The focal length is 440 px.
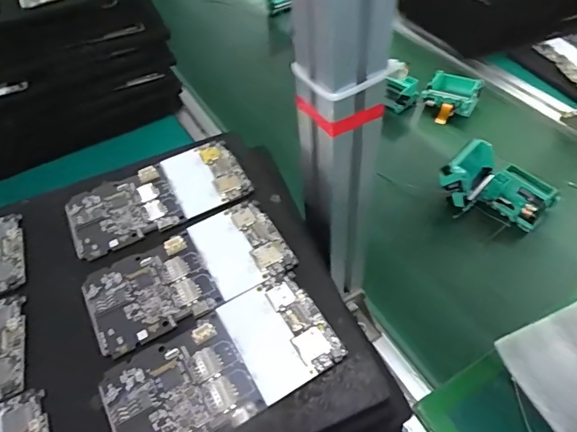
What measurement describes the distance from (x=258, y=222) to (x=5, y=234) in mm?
175

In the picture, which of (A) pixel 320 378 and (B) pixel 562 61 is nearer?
(A) pixel 320 378

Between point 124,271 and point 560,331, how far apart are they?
38.9cm

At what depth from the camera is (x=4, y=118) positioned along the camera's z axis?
1.808 feet

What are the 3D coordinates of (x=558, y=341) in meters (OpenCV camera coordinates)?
(0.249, 0.116, 0.409)

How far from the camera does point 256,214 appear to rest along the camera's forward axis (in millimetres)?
318

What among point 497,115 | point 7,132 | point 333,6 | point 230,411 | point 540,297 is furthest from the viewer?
point 497,115

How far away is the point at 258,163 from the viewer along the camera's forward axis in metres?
0.355

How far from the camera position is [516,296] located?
51.8cm

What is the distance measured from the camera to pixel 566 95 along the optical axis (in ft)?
2.155

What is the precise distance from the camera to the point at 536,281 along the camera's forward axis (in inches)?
20.35

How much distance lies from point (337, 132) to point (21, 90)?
0.451 metres

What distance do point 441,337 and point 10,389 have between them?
432 mm

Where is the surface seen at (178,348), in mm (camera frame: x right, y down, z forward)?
(-65, 78, 262)

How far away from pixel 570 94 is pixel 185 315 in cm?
66.0

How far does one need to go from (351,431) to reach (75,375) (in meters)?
0.162

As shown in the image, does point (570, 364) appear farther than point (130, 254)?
Yes

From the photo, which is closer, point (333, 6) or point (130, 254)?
point (333, 6)

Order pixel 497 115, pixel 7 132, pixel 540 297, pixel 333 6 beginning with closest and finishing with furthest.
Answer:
1. pixel 333 6
2. pixel 540 297
3. pixel 7 132
4. pixel 497 115

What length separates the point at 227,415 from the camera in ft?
0.787

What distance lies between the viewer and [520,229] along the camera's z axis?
520mm

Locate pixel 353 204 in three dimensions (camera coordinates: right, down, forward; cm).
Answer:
(4.8, -0.9, 33.0)

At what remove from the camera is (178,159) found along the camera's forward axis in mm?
356
